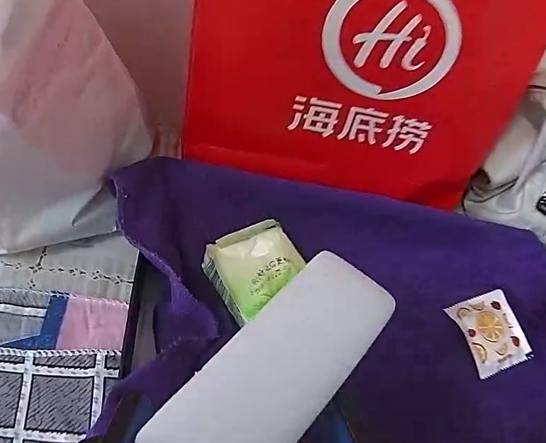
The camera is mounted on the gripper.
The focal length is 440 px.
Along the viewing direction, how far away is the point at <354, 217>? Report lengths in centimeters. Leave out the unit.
31.6
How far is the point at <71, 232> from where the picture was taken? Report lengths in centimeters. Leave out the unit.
25.1
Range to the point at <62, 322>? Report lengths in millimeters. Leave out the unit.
230
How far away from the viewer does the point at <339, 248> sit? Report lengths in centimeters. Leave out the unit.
31.2
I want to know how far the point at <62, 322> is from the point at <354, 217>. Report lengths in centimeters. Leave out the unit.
21.2
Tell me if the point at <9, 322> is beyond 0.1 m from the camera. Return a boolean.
true
